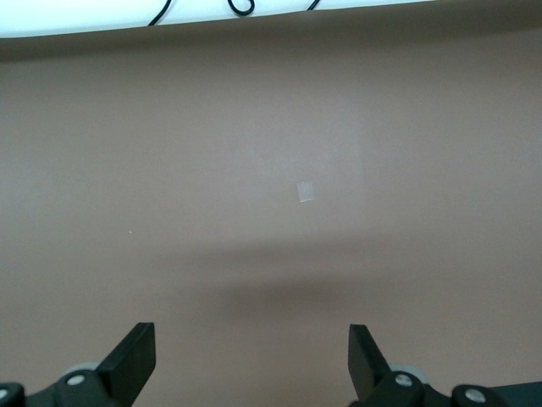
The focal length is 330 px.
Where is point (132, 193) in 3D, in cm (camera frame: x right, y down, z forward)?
(-23.0, -2.2, 53.4)

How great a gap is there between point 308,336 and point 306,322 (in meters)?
0.02

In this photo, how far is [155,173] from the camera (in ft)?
1.74

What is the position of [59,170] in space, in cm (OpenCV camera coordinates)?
(-35.3, -6.0, 53.8)

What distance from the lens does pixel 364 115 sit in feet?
1.69

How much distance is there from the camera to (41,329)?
550 mm

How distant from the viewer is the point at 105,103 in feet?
1.74

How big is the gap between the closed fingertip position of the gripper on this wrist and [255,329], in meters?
0.40

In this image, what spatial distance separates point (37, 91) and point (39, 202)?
0.18 metres

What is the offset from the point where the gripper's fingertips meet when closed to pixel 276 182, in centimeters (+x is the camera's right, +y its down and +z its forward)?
(1.5, -10.1, 36.0)

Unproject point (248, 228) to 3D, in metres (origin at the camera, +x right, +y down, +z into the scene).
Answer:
(-0.040, 0.034, 0.529)

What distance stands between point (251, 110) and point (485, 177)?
0.38 meters

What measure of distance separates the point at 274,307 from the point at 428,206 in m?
0.29

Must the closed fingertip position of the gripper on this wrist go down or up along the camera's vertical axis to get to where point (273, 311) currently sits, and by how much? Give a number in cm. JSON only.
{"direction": "down", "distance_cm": 10.7}

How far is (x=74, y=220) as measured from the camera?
54.0cm

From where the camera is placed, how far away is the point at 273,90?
51.8cm

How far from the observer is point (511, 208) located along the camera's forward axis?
0.51 meters

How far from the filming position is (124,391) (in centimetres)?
12.0

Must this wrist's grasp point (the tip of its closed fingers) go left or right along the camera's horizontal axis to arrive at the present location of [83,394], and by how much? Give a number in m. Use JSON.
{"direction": "left", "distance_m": 0.046}

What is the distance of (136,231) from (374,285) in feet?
1.30

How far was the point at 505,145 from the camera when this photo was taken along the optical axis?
50.7cm

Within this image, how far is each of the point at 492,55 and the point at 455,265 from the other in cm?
33.1
